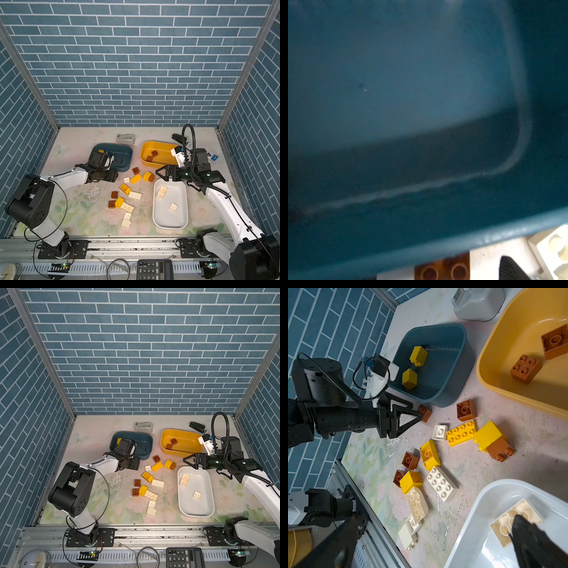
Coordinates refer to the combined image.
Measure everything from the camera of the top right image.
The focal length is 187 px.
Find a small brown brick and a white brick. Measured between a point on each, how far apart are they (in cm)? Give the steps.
Small brown brick: at (442, 271), depth: about 10.2 cm
White brick: at (563, 259), depth: about 12.6 cm
Offset across the image: about 8.2 cm
Depth offset = 12.6 - 10.2 = 2.4 cm
Distance = sqrt(offset across the image^2 + depth offset^2) = sqrt(8.2^2 + 2.4^2) = 8.5 cm
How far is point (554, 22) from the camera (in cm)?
10.6
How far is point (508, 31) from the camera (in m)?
0.136
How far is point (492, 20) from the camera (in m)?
0.137
